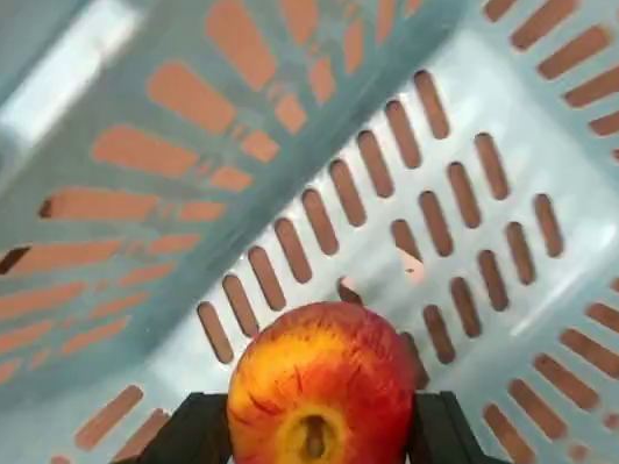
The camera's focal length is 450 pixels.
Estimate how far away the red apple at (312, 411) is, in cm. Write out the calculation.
True size: about 5.2 cm
Edges: (227, 411), (412, 411)
Apparent size = 412 - 227 = 185 px
Distance = focal length * true size / apparent size = 450 * 5.2 / 185 = 12.6 cm
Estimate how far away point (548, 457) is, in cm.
19.1
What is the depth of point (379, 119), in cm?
24.2
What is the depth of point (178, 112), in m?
0.116
